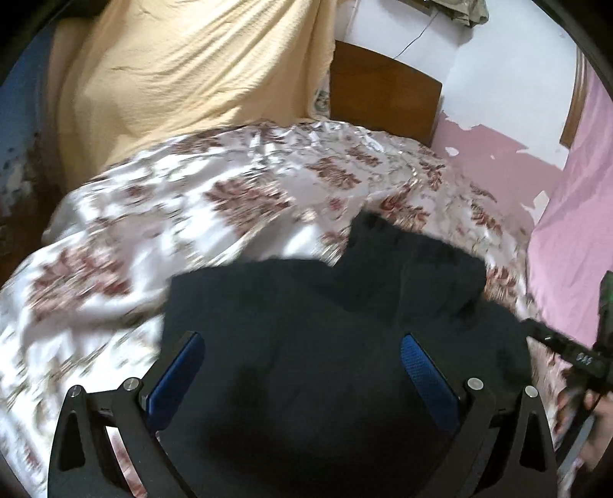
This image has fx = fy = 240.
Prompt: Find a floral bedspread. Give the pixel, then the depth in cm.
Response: [184, 207], 33 centimeters

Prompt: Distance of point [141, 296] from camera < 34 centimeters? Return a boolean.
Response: True

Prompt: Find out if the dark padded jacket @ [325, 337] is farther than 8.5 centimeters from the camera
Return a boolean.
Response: True

